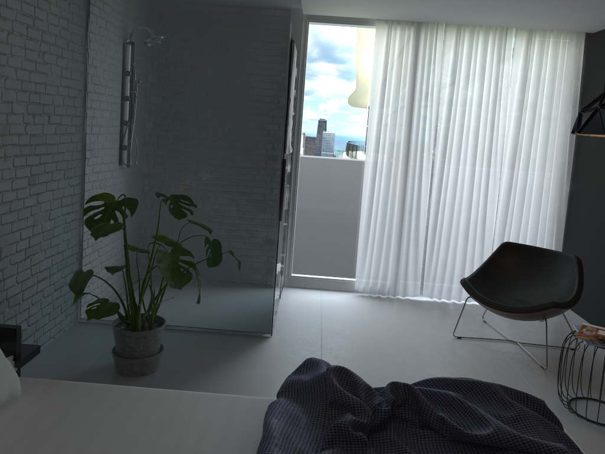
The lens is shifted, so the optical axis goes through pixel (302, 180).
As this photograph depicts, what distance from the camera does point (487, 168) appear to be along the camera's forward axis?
468 centimetres

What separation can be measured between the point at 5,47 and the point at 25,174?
0.70 metres

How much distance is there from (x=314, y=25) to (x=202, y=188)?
78.8 inches

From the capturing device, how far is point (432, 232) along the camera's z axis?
4750mm

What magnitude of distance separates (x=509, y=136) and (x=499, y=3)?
138 cm

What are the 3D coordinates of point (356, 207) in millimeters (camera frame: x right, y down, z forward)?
(506, 251, 4885)

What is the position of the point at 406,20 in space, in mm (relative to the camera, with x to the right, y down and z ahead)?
(892, -1376, 4491)

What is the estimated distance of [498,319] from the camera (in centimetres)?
443

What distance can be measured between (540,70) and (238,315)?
3.29 meters

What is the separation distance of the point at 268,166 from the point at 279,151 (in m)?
0.13

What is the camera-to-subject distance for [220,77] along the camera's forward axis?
11.7ft

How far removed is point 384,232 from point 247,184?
165 cm

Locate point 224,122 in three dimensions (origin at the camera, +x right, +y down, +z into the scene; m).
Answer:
(-0.54, -0.40, 3.60)

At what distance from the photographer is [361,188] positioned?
487 centimetres

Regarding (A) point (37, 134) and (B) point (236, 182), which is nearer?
(A) point (37, 134)

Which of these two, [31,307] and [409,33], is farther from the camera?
[409,33]

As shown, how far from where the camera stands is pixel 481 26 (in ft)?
15.1

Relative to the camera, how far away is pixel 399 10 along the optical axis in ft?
13.6

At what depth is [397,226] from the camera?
4773 mm

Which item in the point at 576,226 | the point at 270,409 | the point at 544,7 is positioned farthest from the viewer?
the point at 576,226

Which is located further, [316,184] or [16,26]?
[316,184]

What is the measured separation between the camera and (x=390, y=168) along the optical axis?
468cm

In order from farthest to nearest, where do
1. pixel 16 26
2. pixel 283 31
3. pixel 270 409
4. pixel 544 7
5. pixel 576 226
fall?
pixel 576 226 > pixel 544 7 > pixel 283 31 > pixel 16 26 > pixel 270 409
